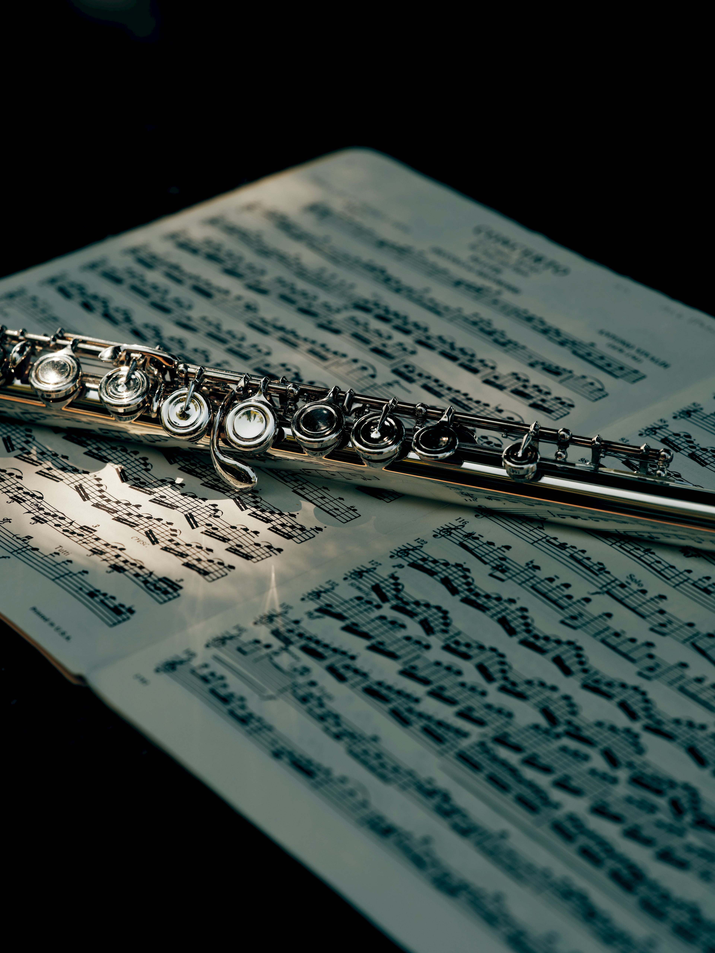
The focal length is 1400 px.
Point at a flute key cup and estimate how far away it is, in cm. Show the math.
Position in the image: (252, 423)
Edge pixels: (242, 453), (267, 377)
Size in pixels = √((267 − 242)² + (453 − 377)²) = 80 px
Actual size ≈ 2.3 cm
Distance from the camera = focal length × actual size / size in pixels = 1400 × 2.3 / 80 = 40.2 cm
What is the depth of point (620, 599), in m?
0.378
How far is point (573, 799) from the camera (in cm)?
33.6
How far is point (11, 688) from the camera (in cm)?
37.4
